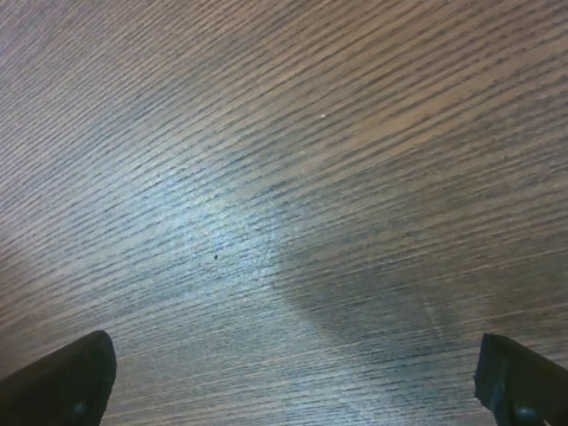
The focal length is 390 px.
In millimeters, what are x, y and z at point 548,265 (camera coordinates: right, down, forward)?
(69, 14, 96)

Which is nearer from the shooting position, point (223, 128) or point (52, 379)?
point (52, 379)

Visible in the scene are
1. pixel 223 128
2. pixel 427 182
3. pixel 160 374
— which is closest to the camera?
pixel 427 182

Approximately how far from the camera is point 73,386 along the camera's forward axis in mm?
79

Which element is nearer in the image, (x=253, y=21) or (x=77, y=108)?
(x=253, y=21)

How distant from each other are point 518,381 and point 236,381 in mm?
97

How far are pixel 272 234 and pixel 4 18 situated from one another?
15.9cm

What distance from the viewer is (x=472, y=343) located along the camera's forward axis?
10.6 cm

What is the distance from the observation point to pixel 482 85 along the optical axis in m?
0.098

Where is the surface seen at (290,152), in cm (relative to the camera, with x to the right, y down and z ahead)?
(0.2, -2.0, 12.4)

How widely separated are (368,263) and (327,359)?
36 millimetres

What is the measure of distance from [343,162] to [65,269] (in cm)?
13.6

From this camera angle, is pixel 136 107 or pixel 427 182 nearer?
pixel 427 182

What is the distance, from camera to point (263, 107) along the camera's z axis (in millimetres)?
126

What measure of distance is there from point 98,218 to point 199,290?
56mm

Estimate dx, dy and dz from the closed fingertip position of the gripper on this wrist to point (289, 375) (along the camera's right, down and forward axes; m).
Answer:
(-0.002, 0.021, 0.037)

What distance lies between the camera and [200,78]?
0.442ft

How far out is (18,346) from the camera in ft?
0.642

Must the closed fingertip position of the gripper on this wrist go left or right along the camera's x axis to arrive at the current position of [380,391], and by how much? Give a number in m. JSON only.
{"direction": "right", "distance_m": 0.026}

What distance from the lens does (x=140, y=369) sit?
16.2 centimetres

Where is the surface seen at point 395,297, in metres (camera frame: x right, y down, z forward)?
(0.034, 0.025, 0.114)

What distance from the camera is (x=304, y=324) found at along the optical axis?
128 millimetres

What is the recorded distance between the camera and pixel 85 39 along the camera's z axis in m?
0.156

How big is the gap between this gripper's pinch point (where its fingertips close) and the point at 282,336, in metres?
0.038

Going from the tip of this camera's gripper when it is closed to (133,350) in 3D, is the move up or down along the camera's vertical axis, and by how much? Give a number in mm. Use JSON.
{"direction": "down", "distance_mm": 23}

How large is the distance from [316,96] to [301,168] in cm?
2.3

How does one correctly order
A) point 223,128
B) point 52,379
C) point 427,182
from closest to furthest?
point 52,379, point 427,182, point 223,128
